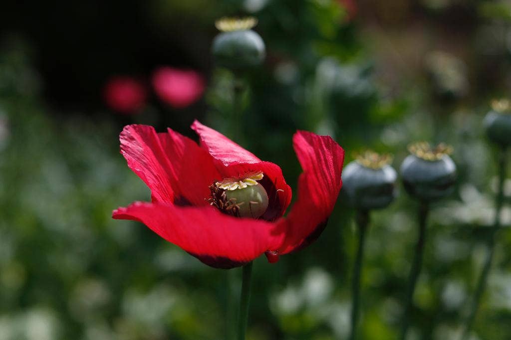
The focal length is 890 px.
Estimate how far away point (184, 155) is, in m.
0.438
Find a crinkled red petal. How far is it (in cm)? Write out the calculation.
Position in the image: (204, 231)
Edge pixels: (114, 211), (267, 248)
Span in the image = √((267 - 114)² + (248 - 211)²) = 157 px
True span ≈ 6.5 cm
Distance = focal length × true span / span in the image = 890 × 6.5 / 157 = 36.8 cm
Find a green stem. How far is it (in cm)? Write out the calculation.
Position in the image: (490, 248)
Edge pixels: (467, 338), (505, 151)
Span in the image = √((505 - 467)² + (338 - 151)²) = 191 px
True span ≈ 11.4 cm
Distance = focal length × true span / span in the image = 890 × 11.4 / 191 = 53.1 cm
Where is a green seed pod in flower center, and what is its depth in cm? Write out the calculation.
Position in the image: (240, 196)
Edge pixels: (211, 194), (267, 197)
Span in the image = √((267 - 211)² + (197 - 194)²) = 56 px
True span ≈ 2.6 cm
Distance = focal length × true span / span in the image = 890 × 2.6 / 56 = 41.3 cm
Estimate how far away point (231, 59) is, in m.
0.541
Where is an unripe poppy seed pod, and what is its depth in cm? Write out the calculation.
Position in the image: (428, 171)
Edge pixels: (426, 142), (430, 200)
Span in the image = √((430 - 426)² + (200 - 142)²) = 58 px
True span ≈ 3.0 cm
Distance = focal length × true span / span in the image = 890 × 3.0 / 58 = 46.0 cm
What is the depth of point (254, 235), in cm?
36.6
